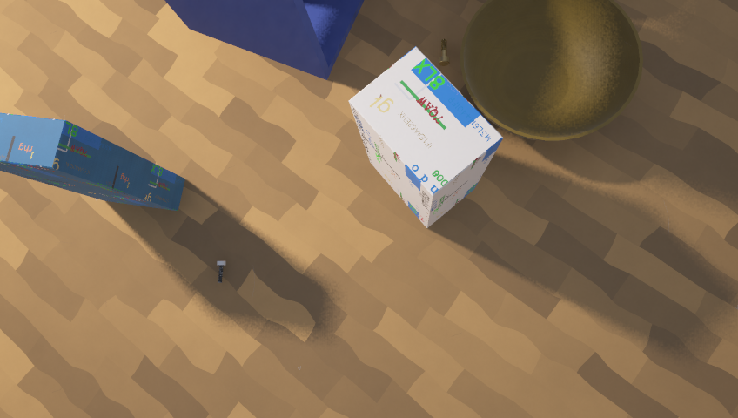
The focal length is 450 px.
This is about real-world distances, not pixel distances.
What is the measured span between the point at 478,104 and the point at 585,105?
0.385 ft

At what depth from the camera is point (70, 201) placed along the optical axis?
497 mm

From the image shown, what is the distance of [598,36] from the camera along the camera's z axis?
0.443m

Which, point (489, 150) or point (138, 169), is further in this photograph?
point (138, 169)

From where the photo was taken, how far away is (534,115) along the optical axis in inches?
17.98

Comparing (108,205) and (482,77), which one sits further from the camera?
(108,205)

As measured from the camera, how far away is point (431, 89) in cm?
31.3

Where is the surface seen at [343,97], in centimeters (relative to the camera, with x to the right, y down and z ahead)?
(-2.8, -12.0, 48.7)

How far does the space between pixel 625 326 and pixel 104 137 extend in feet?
1.886

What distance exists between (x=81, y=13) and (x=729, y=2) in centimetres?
72.0

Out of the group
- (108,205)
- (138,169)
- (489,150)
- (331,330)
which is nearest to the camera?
(489,150)

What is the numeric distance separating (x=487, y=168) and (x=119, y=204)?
0.395 m

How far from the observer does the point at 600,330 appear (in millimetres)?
419

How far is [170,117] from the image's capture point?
504 mm

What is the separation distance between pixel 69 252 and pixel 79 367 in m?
0.121

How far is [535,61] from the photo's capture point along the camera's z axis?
0.468 m

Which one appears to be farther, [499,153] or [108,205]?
[108,205]

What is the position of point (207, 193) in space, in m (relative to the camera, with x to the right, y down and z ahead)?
(-0.173, -0.016, 0.483)

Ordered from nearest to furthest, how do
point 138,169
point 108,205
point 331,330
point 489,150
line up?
1. point 489,150
2. point 138,169
3. point 331,330
4. point 108,205

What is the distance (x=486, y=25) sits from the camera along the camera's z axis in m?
0.449

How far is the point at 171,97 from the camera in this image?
0.508m

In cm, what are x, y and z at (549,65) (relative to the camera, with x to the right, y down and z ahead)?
(18.7, -14.8, 46.5)

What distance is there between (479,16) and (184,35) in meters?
0.332
